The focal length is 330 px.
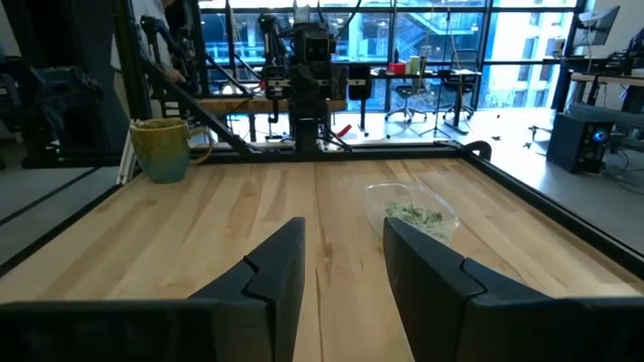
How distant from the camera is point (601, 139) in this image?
3.01 metres

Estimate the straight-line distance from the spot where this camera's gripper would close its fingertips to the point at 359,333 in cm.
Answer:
22.4

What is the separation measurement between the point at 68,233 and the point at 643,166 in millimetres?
4088

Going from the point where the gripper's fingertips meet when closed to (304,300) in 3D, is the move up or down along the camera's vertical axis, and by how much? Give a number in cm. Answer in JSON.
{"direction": "down", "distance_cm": 10.6}

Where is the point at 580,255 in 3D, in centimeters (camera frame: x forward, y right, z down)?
(40.1, 32.1, 9.5)

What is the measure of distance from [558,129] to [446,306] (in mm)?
4062

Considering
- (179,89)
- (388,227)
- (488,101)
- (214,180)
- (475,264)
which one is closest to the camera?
(475,264)

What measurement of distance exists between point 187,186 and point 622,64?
13.962ft

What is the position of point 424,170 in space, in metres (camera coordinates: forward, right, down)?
(0.702, 0.222, -0.018)

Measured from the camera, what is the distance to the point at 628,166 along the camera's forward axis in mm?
2983

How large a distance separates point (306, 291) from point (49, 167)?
2.389 ft

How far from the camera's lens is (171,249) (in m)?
0.42

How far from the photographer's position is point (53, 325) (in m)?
0.04

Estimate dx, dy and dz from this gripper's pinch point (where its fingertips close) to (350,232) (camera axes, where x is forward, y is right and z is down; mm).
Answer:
(351, 32, 57)

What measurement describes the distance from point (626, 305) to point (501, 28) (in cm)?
525.2

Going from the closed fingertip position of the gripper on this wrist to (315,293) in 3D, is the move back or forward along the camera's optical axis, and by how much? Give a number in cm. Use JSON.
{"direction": "forward", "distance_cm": 23.8}

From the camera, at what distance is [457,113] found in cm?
418.8

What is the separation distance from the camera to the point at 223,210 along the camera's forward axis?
52.8 centimetres

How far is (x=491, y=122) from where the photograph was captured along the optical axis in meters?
4.38

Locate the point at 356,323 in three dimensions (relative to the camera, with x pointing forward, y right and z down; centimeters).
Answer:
(30.6, 3.4, 13.5)

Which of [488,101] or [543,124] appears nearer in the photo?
[543,124]

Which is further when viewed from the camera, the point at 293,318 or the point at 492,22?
the point at 492,22

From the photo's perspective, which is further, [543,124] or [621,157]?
[543,124]

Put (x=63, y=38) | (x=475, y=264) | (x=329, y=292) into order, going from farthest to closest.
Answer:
(x=63, y=38), (x=329, y=292), (x=475, y=264)

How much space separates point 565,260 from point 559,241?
4.9 centimetres

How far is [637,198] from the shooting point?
253.1 cm

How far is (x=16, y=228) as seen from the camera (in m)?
1.99
